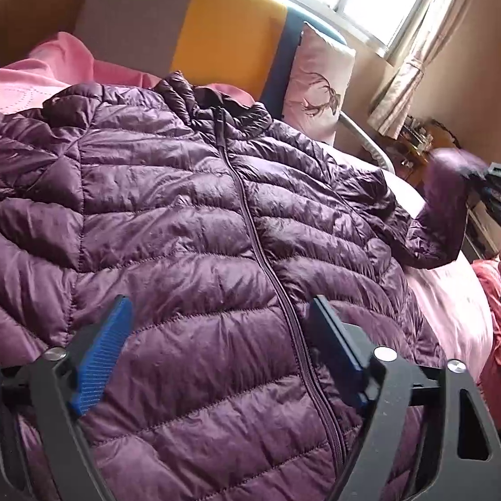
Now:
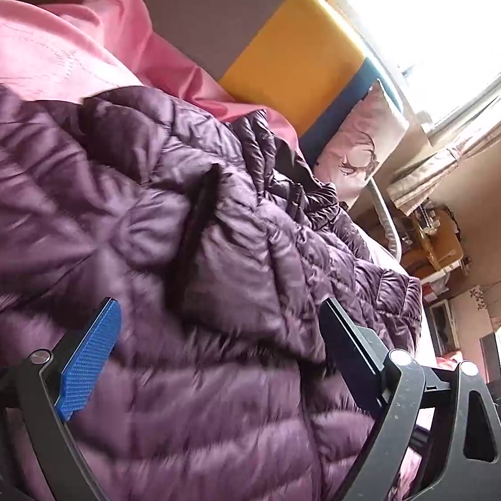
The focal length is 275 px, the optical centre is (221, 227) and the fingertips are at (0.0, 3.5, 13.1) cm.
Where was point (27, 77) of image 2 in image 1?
[4, 107]
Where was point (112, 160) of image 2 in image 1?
[65, 122]
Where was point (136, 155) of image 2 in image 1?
[79, 114]
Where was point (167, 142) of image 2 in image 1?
[100, 105]
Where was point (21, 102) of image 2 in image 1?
[4, 115]
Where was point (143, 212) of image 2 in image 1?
[87, 138]
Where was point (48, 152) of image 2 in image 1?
[25, 127]
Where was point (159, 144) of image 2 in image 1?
[94, 107]
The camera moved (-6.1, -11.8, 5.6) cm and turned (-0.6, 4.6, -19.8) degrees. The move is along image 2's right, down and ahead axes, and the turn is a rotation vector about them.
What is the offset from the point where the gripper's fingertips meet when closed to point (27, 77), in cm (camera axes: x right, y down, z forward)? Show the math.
Match in image 1: (4, 107)
Lens distortion: too large to triangulate
Depth by eye ~ 17.5 cm
Right of the camera ~ -17.6 cm
Down from the camera ~ -13.7 cm
From the fingertips = (right, down, depth) - fingertips = (-17.6, -13.7, 17.5) - (0.0, 3.5, 13.1) = (-17.6, -17.2, 4.4) cm
Between the fingers? no
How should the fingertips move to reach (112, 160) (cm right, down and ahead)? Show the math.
Match in image 1: (65, 122)
Lens distortion: too large to triangulate
Depth by eye ~ 16.9 cm
Right of the camera ~ -7.2 cm
Down from the camera ~ -4.5 cm
From the fingertips = (right, down, depth) - fingertips = (-7.2, -4.5, 16.9) - (0.0, 3.5, 13.1) = (-7.2, -8.0, 3.8) cm
Between the fingers? no
